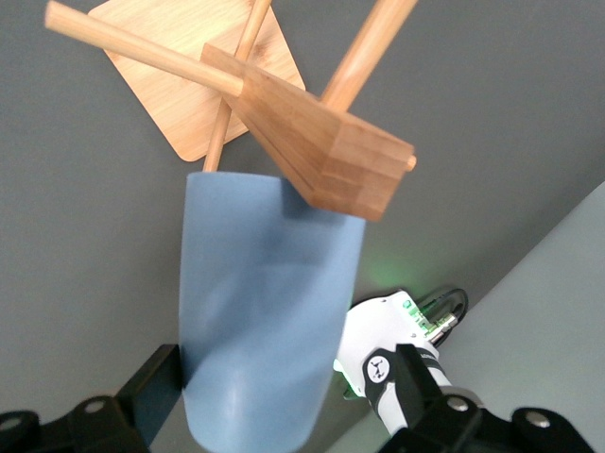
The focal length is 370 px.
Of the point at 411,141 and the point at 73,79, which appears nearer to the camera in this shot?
the point at 73,79

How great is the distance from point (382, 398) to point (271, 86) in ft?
1.550

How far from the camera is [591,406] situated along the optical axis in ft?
1.881

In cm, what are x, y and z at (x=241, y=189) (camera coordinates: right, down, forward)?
(-2.1, -1.3, 12.2)

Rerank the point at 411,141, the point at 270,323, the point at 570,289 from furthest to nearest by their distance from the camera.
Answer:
the point at 570,289
the point at 411,141
the point at 270,323

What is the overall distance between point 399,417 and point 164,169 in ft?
1.384

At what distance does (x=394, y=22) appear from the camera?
0.346ft

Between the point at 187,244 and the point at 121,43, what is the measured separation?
0.085 meters

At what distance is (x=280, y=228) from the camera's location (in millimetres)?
122

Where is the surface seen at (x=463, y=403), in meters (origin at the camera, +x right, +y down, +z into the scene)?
(0.045, 0.050, 0.104)

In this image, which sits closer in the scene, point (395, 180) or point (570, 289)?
point (395, 180)

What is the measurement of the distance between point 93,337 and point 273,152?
0.477 m

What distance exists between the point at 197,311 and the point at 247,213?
44 millimetres

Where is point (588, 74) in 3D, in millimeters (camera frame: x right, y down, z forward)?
(432, -235, 553)

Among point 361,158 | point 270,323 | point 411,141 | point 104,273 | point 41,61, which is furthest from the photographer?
point 411,141

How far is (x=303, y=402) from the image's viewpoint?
0.469 ft

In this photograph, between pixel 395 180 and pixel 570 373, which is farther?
pixel 570 373

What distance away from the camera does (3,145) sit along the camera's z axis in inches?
13.92

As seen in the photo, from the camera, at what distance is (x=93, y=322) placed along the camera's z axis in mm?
473

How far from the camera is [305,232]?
0.123 meters

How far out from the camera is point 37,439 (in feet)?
0.323

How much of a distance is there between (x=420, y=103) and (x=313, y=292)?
0.426m

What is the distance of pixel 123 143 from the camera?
0.387 m
